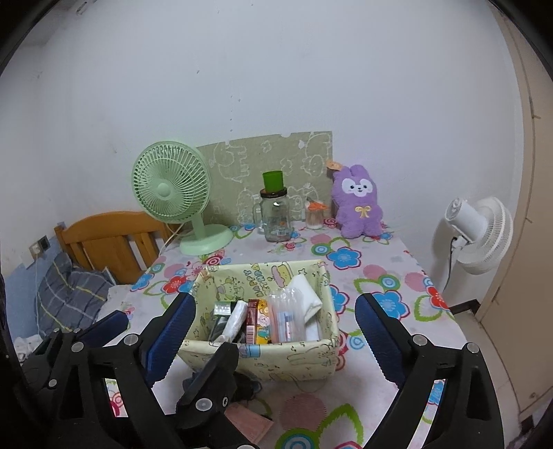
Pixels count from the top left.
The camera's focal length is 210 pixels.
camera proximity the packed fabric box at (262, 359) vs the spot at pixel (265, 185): The packed fabric box at (262, 359).
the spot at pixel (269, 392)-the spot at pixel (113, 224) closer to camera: The spot at pixel (269, 392).
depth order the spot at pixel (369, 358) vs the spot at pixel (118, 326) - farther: The spot at pixel (369, 358).
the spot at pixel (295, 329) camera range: 10.0 inches.
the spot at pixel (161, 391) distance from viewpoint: 8.7 inches.
